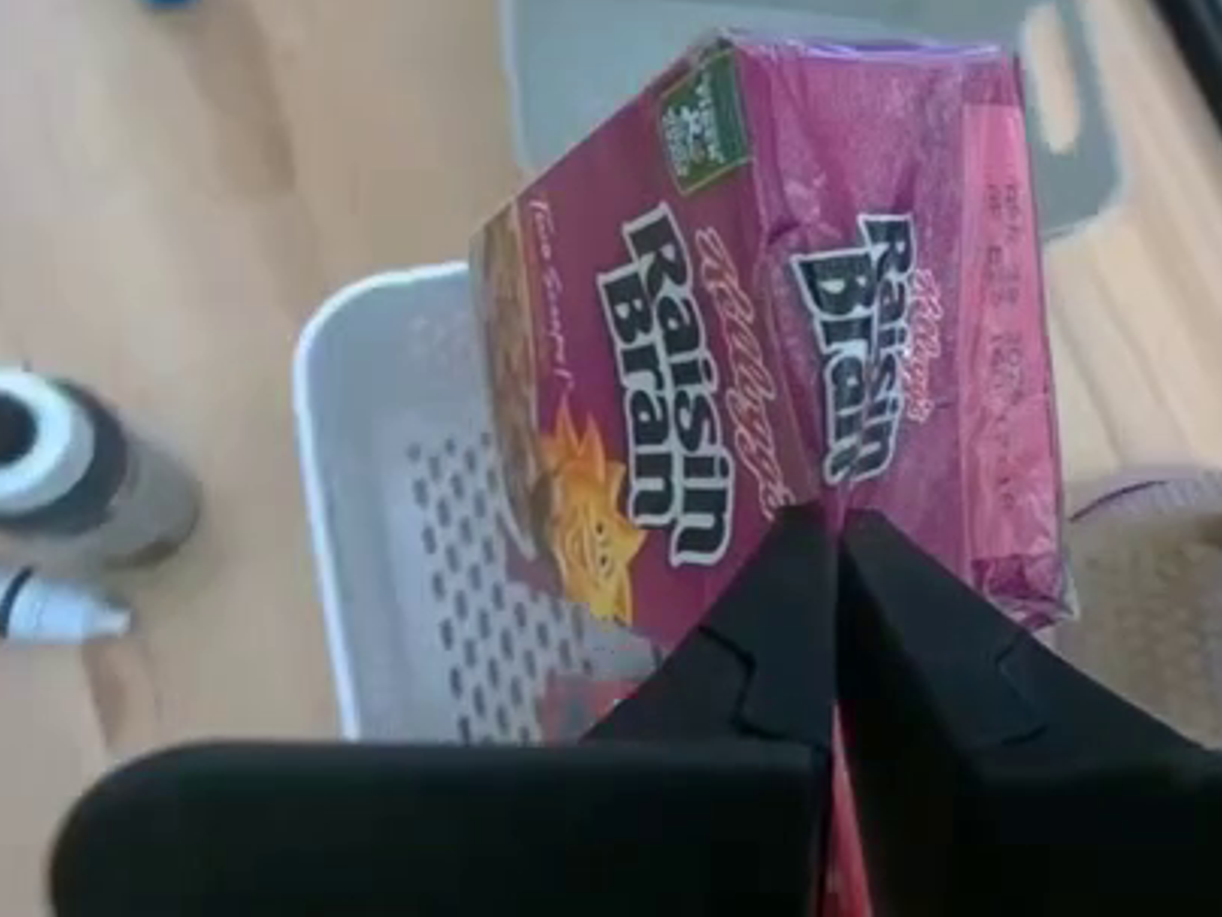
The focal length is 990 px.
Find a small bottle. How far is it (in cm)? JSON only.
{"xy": [28, 458], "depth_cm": 19.9}
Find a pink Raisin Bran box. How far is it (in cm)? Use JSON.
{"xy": [754, 270], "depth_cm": 11.1}
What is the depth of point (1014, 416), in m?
0.122
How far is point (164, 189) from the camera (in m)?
0.311
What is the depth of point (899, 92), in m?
0.119
